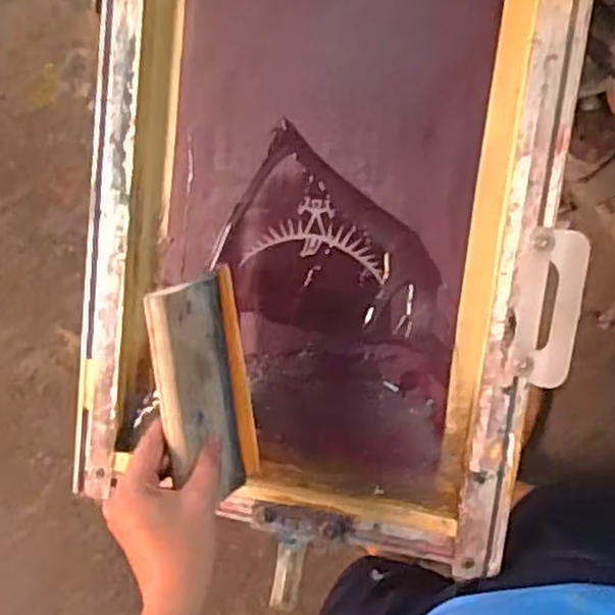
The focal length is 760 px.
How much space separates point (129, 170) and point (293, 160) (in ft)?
0.469

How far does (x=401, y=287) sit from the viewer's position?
2.108 ft

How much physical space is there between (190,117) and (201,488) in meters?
0.322

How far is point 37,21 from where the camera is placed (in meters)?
1.378

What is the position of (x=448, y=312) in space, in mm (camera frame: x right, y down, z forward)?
(119, 5, 630)

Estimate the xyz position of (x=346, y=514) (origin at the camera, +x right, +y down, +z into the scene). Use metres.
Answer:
(0.035, 0.181, 0.649)

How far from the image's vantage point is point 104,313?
2.260ft

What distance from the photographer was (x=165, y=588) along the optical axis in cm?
50.8

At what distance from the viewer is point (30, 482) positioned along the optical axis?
146.0cm

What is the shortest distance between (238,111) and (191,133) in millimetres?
47

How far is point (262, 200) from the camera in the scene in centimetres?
66.9

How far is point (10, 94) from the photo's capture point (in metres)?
1.392

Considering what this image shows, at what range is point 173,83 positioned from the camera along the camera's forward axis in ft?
2.198

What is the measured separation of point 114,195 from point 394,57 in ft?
0.872

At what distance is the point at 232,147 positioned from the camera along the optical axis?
26.43 inches

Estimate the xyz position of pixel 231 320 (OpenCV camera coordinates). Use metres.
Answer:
(-0.064, 0.012, 0.645)

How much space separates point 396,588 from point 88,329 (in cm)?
36.9

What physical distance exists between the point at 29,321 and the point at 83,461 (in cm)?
79.9
